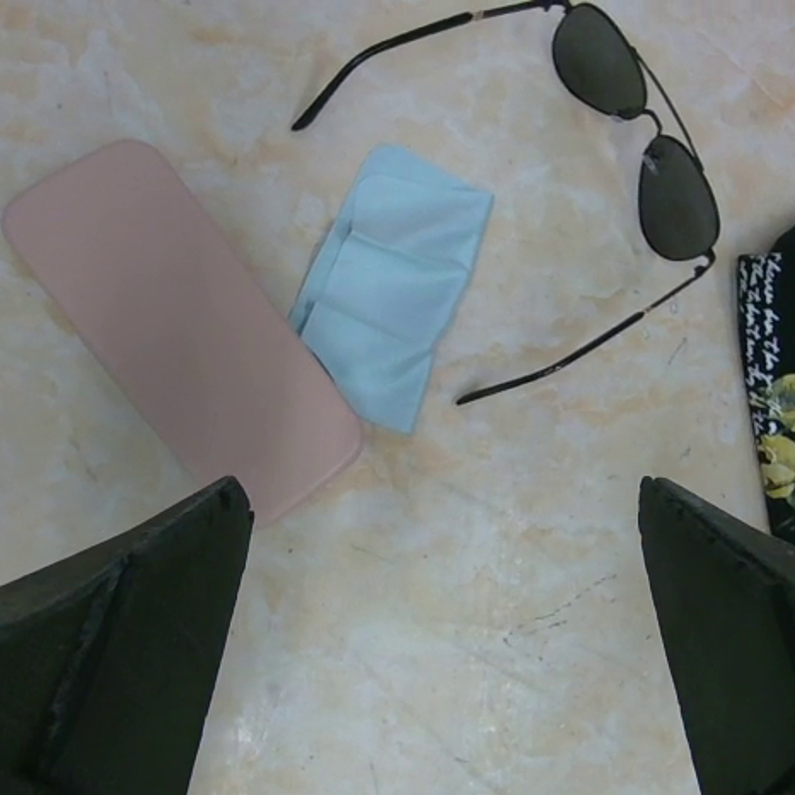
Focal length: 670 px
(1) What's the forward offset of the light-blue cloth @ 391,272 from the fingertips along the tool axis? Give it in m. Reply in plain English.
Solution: To be level with the light-blue cloth @ 391,272, the gripper must still advance 0.169m.
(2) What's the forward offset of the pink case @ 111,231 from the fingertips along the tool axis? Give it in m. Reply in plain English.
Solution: To be level with the pink case @ 111,231, the gripper must still advance 0.140m.
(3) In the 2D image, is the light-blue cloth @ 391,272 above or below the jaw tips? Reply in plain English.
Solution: The light-blue cloth @ 391,272 appears above the jaw tips in the 2D image.
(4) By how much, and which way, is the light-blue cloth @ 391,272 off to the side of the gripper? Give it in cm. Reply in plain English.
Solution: To be in line with the light-blue cloth @ 391,272, the fingertips should slide 2.6cm to the left.
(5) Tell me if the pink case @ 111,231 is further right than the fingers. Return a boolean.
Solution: False
